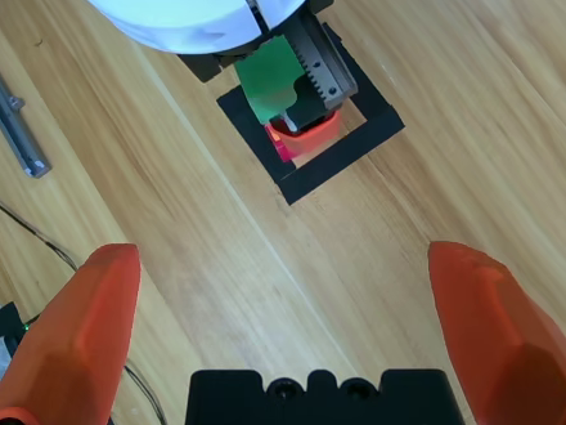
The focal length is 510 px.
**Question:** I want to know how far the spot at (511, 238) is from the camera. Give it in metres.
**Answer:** 0.353 metres

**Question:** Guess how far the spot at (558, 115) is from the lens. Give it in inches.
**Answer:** 14.2 inches

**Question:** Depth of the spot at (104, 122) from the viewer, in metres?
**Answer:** 0.405 metres

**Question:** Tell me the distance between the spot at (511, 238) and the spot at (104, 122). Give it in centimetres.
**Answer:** 31.9 centimetres

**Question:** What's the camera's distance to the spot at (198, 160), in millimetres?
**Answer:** 390 millimetres

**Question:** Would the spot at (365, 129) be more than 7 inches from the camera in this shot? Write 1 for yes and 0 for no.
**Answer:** 1

